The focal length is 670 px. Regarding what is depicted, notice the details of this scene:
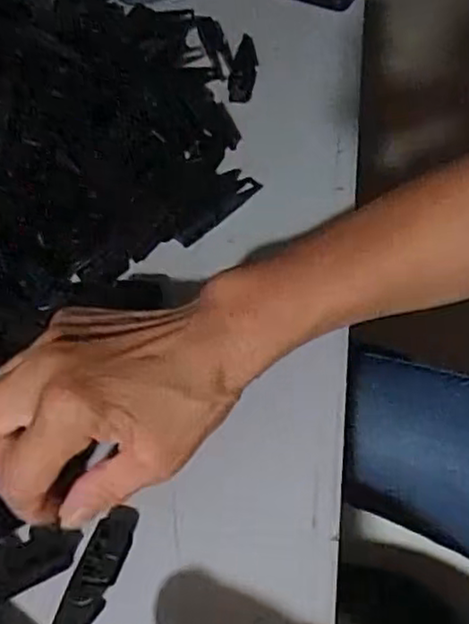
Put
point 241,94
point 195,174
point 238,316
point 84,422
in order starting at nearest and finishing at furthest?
point 84,422 < point 238,316 < point 195,174 < point 241,94

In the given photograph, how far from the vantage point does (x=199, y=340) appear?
0.936 feet

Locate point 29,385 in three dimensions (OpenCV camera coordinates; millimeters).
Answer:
(-83, 30, 273)

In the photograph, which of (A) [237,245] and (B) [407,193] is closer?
(B) [407,193]

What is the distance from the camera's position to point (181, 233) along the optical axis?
1.353 feet

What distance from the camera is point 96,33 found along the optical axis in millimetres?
483

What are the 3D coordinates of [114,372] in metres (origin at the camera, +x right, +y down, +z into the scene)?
(-0.048, 0.024, 0.270)

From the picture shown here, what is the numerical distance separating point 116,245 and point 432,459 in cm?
23.5

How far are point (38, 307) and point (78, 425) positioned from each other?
0.416 ft

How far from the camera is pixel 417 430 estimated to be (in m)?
0.422

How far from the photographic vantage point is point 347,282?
0.301m

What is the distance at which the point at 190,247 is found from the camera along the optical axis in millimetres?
410

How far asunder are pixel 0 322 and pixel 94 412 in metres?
0.125

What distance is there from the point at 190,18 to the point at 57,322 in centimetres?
32.4

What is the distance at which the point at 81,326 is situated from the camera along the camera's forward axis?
0.963 feet

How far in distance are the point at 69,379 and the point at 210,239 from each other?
173 mm

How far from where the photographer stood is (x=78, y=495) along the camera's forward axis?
0.951 feet

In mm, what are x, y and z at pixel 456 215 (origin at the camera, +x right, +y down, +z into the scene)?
(102, -44, 303)

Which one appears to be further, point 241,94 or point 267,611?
point 241,94

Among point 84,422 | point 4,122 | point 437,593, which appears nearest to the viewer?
point 84,422

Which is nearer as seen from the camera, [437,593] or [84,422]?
[84,422]

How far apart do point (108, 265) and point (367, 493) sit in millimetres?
219

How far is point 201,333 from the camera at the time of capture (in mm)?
288
